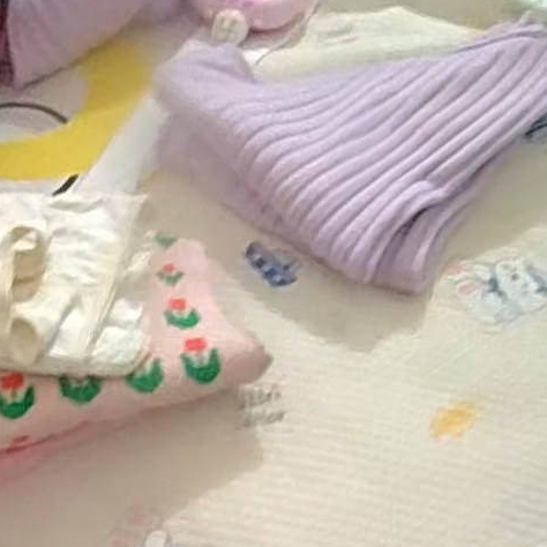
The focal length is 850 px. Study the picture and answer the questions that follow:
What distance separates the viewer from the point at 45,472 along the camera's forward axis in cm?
58.7

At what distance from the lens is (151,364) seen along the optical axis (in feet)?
1.839

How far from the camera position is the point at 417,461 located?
58.8cm

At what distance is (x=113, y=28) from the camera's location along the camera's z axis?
81.2cm

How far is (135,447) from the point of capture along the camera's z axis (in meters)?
0.596

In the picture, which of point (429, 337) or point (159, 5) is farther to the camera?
point (159, 5)

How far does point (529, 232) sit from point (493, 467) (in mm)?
211

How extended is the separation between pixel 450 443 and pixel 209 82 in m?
0.338

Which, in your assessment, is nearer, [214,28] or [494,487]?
[494,487]

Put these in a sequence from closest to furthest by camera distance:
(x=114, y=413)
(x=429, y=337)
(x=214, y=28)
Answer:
(x=114, y=413) → (x=429, y=337) → (x=214, y=28)

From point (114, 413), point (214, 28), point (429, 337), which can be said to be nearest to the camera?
point (114, 413)

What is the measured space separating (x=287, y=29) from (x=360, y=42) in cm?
7.3

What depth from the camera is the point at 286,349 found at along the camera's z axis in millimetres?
638

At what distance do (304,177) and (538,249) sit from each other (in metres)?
0.205

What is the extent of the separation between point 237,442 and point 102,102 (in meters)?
0.371

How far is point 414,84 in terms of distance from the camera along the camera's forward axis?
2.338ft

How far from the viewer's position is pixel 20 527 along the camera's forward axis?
1.856 feet

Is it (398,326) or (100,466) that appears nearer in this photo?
(100,466)

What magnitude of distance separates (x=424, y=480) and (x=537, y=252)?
224 millimetres

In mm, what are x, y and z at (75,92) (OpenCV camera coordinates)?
(-187, -170, 807)

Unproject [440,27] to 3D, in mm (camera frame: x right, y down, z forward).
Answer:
(157, -232, 810)

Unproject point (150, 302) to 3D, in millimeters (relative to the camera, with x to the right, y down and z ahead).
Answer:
(-86, 21, 598)

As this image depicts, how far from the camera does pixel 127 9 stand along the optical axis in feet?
2.639
